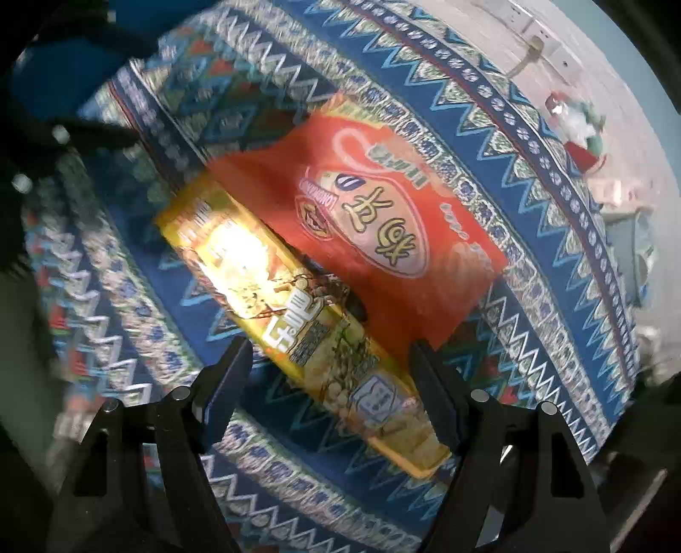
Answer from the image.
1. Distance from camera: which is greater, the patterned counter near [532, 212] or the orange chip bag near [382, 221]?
patterned counter
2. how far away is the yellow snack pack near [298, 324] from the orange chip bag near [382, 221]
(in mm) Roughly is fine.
57
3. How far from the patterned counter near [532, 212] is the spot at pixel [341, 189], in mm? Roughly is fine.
141
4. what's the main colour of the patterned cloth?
The cloth is mostly blue.
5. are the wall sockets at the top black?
No, they're white.
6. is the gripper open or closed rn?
It's open, with a clear gap between the two black fingers.
